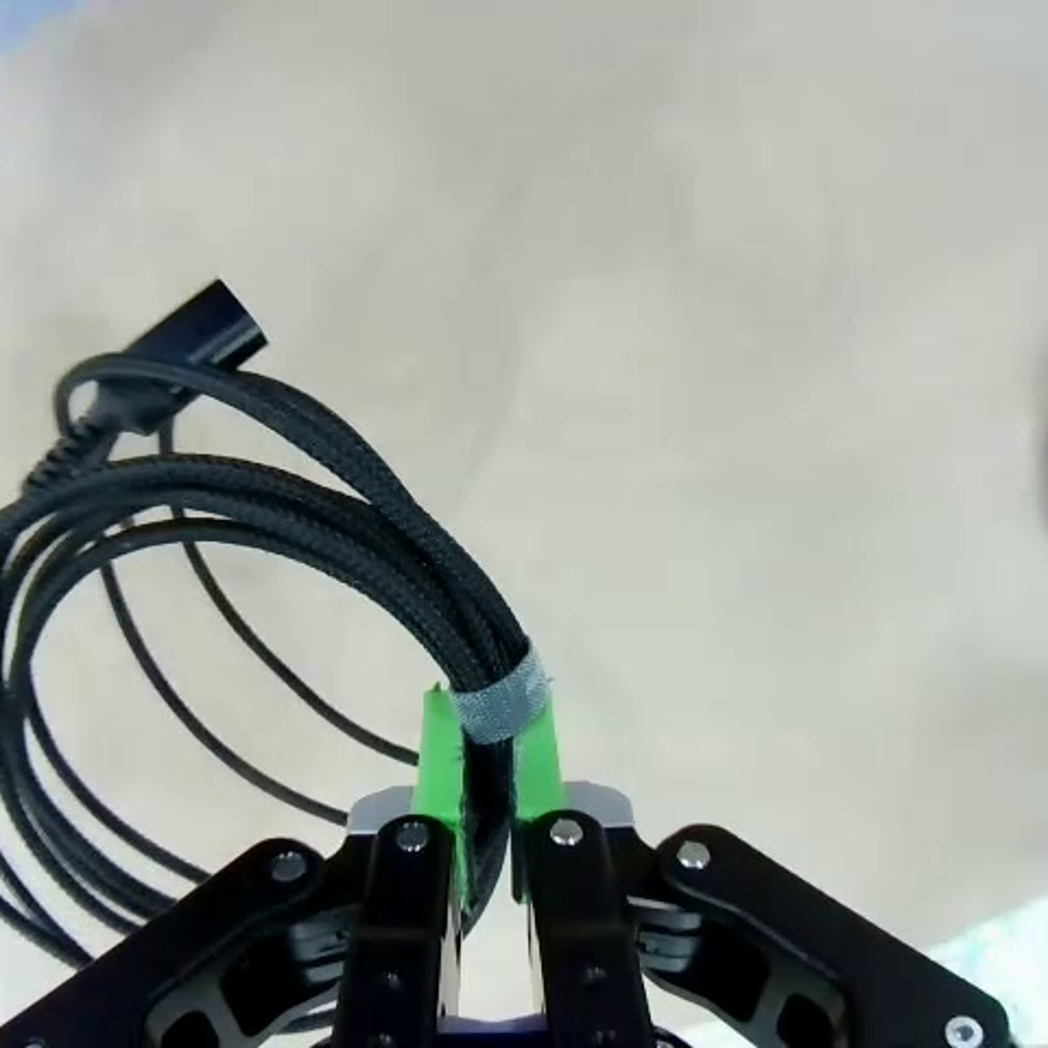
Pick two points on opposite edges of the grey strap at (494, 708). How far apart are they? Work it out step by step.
Physical size ≈ 1.7 cm
Edges: (462, 726), (549, 678)
Size in pixels = √((549 − 462)² + (726 − 678)²) = 99 px
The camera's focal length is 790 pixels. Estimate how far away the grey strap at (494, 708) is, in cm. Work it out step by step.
Distance from the camera = focal length × physical size / size in pixels = 790 × 1.7 / 99 = 13.6 cm
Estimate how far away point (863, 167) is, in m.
0.27
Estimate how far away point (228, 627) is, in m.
0.32
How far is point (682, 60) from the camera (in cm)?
25.4
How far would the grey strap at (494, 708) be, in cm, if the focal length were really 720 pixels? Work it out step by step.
Distance from the camera = focal length × physical size / size in pixels = 720 × 1.7 / 99 = 12.4 cm
